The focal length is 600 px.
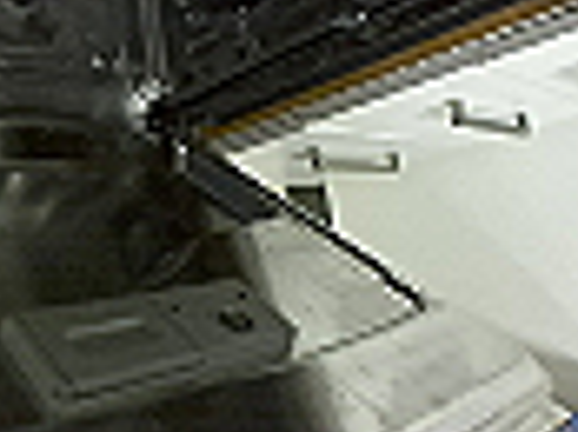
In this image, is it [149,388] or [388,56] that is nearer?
[149,388]

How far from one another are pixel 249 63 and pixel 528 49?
0.339m

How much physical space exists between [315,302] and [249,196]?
0.842 feet

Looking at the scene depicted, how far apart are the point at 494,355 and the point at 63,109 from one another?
63.3cm

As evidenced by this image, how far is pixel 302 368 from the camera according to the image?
40.2cm

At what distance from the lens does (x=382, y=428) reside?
0.370 metres

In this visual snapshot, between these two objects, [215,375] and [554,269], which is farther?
[554,269]

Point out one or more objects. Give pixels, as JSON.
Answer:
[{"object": "lowered door", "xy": [96, 255]}]

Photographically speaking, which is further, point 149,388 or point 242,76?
point 242,76

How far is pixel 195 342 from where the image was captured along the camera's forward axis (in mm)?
395

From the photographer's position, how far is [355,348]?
17.55 inches

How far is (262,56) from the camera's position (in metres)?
0.783

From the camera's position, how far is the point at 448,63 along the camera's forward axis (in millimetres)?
657

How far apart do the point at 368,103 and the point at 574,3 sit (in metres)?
0.238

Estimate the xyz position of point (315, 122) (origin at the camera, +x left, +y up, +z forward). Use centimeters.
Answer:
(-3.3, 11.9, 78.4)

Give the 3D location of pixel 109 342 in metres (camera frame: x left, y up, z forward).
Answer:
(0.112, -0.079, 0.365)

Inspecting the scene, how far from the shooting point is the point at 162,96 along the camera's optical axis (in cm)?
90.4

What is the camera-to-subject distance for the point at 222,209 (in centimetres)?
73.3
